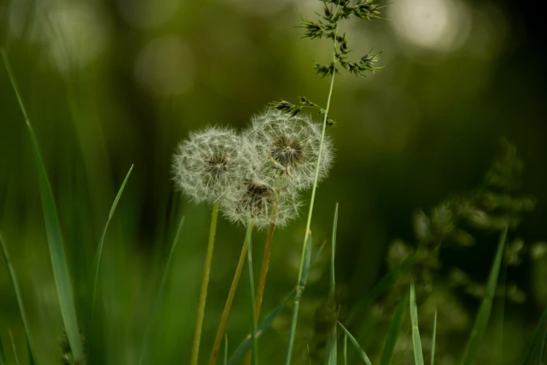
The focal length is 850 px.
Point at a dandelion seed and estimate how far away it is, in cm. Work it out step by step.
Position in the image: (289, 147)
Endpoints: (252, 119), (326, 175)
Apparent size = sqrt((326 - 252)**2 + (175 - 119)**2) = 93 px
Actual size ~ 4.9 cm
Depth = focal length * actual size / apparent size = 850 * 4.9 / 93 = 44.8 cm
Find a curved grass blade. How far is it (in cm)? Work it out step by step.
Position in the image: (53, 233)
Endpoints: (3, 51), (80, 359)
Apparent size = sqrt((80 - 3)**2 + (359 - 51)**2) = 317 px
Actual size ~ 13.3 cm
Depth = focal length * actual size / apparent size = 850 * 13.3 / 317 = 35.7 cm
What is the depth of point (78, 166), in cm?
45.2
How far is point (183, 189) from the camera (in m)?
0.455
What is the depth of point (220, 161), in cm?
44.5
